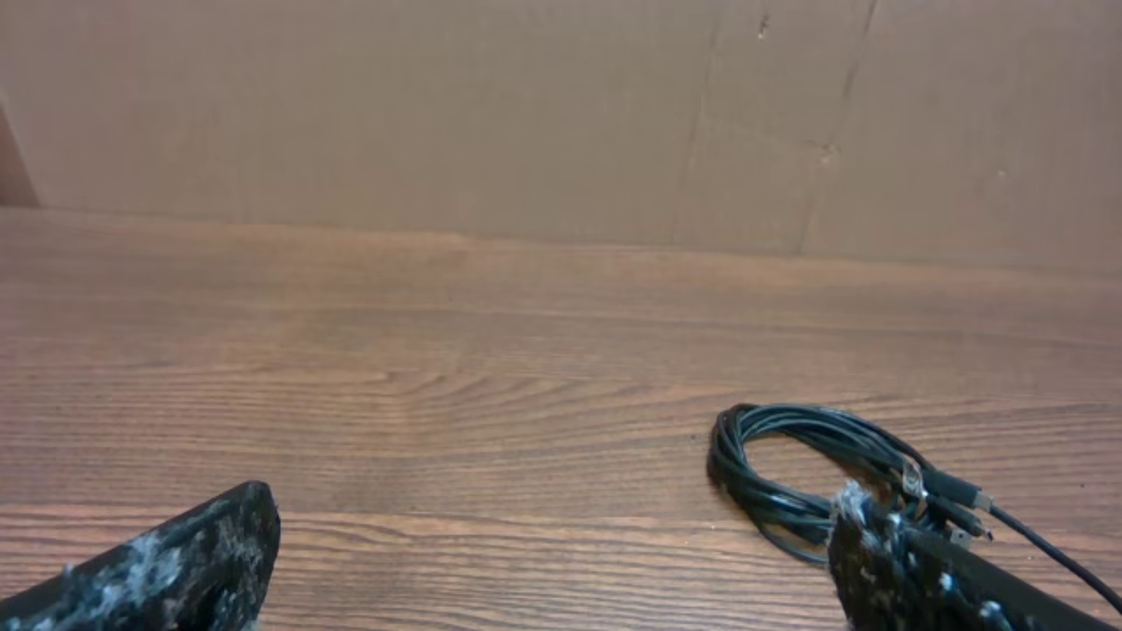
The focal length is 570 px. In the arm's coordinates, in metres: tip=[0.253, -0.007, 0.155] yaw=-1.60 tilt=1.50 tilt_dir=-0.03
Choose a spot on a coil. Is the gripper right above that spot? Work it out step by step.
Coil: pixel (810, 477)
Going straight down, the gripper lands: below the picture
Gap right in the picture ≈ 0.163 m
Gap up in the picture ≈ 0.181 m
Picture right, in the arm's axes = (cos(yaw), sin(yaw)) = (cos(-1.60), sin(-1.60)) = (-0.029, -1.000)
Picture up, in the arm's axes = (-sin(yaw), cos(yaw)) = (1.000, -0.029)
Move = gap right × picture right + gap up × picture up = 0.163 × (-0.029, -1.000) + 0.181 × (1.000, -0.029) = (0.176, -0.168) m
Goal = tip + move = (0.253, -0.007) + (0.176, -0.168) = (0.429, -0.175) m
Length of the move = √(0.176² + (-0.168)²) = 0.243 m
Lined up (within 0.02 m)? 0.243 ≥ 0.02, so no
